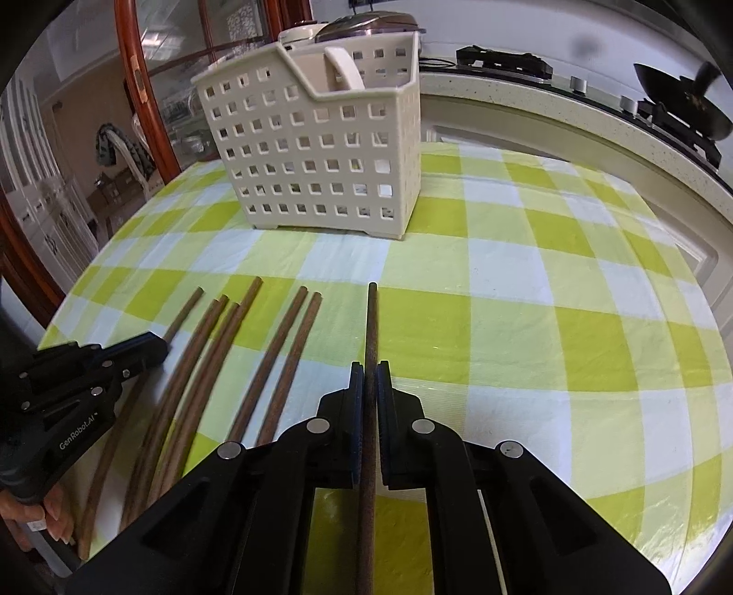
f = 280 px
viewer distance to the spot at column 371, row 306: 16.1cm
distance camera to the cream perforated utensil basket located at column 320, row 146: 15.7cm
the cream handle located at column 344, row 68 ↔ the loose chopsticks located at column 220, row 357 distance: 21.4cm
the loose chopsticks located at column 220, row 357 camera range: 14.8cm
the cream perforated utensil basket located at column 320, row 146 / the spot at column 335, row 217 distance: 5.6cm
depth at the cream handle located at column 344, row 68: 15.3cm
